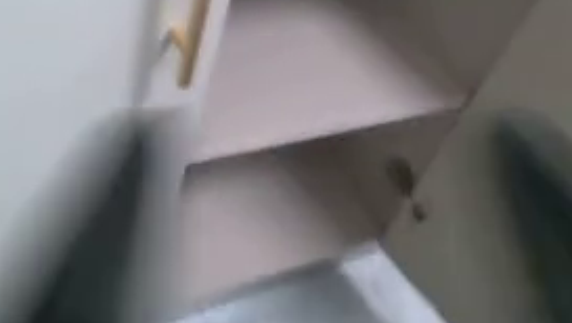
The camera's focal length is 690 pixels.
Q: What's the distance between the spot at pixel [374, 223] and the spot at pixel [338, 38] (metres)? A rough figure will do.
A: 0.30 m
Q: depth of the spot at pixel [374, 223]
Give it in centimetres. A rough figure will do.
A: 101 cm
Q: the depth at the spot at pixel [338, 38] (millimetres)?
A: 842 mm
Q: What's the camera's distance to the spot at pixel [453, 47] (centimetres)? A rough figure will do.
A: 81 cm
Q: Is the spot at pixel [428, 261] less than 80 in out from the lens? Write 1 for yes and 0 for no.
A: 1
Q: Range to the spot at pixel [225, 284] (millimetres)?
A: 893 mm
